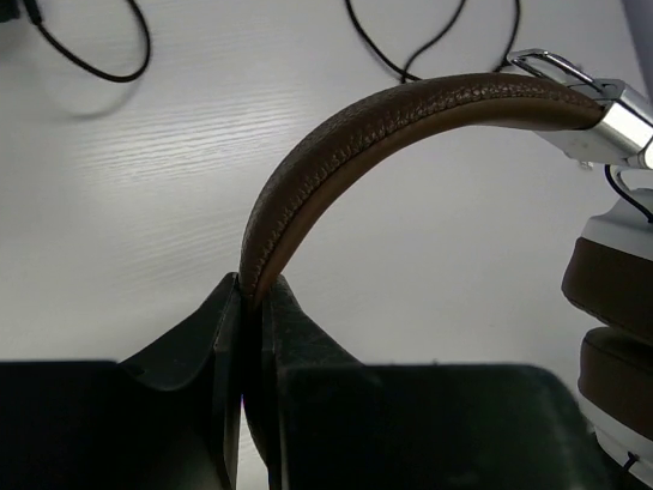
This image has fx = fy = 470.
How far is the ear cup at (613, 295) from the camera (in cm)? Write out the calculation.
True span ≈ 2.4 cm
Endpoints: (604, 322), (628, 253)
Span in the image = √((628 - 604)² + (322 - 253)²) = 73 px
Distance from the camera = focal length × true span / span in the image = 470 × 2.4 / 73 = 15.5 cm
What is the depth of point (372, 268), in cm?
41.2
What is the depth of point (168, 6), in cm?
36.7
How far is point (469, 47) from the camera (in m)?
0.484
